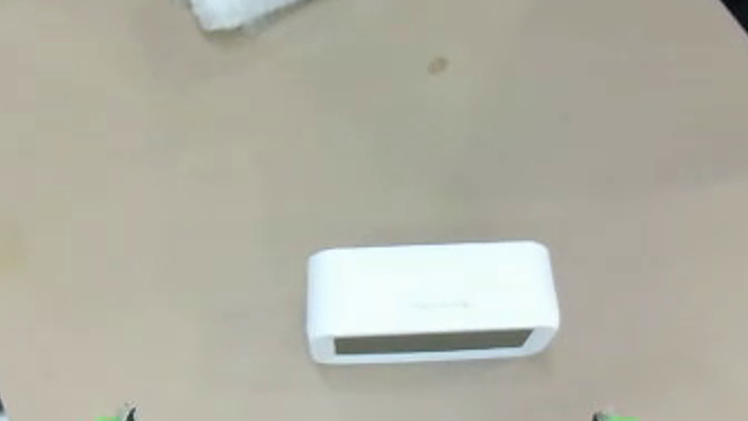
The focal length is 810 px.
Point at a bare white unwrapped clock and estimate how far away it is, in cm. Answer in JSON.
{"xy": [432, 301], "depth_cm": 41.4}
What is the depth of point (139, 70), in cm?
57.3
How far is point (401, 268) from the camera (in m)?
0.42
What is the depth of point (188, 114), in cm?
55.4
